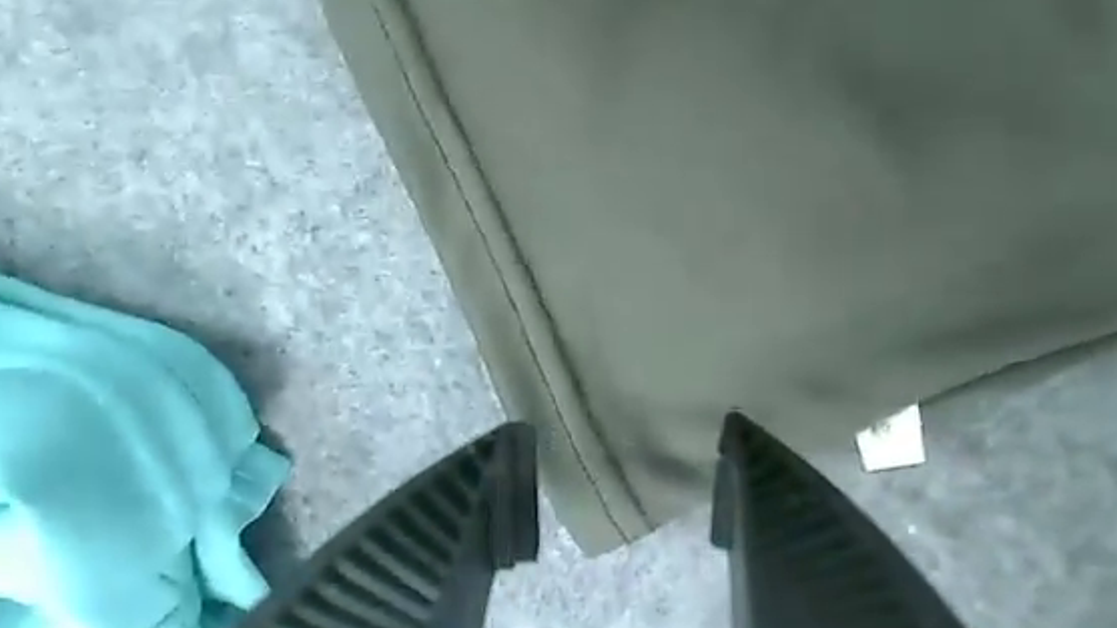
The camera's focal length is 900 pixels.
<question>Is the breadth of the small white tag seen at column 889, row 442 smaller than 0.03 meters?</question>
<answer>yes</answer>
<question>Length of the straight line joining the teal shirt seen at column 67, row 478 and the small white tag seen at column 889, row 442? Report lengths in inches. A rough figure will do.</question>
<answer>8 inches</answer>
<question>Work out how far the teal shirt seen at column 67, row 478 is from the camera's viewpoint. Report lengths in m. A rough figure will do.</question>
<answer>0.20 meters</answer>
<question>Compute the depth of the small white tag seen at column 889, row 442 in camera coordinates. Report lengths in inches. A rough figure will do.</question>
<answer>9 inches</answer>
